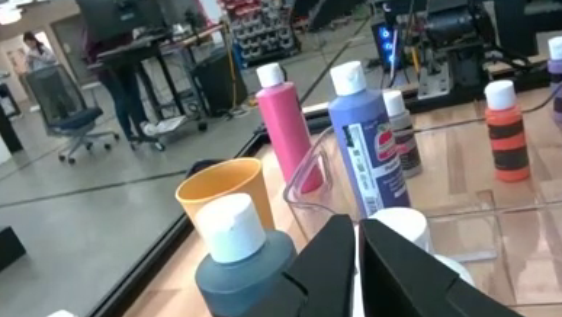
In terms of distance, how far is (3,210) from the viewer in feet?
10.64

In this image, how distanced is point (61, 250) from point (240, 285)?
2517mm

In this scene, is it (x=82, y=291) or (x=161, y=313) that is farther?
(x=82, y=291)

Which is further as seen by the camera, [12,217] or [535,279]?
[12,217]

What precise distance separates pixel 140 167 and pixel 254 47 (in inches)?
69.14

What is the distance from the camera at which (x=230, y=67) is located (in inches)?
150.82

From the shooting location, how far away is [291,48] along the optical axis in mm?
4196

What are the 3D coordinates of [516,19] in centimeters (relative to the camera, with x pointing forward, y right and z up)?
(94.0, 48.9, 28.9)

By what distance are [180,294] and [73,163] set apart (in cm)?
343.0

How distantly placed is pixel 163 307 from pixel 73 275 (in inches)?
77.45

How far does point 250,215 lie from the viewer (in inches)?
9.08

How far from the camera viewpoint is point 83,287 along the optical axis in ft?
6.80

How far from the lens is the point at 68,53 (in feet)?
15.13

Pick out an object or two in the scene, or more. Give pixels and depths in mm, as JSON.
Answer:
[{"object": "grey bottle", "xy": [238, 269], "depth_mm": 226}]

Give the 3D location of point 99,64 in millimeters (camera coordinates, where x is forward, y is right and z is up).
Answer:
(3364, -1264, 657)

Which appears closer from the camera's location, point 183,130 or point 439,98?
point 439,98

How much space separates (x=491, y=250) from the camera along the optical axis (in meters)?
0.29

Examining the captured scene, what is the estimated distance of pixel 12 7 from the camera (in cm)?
452.6
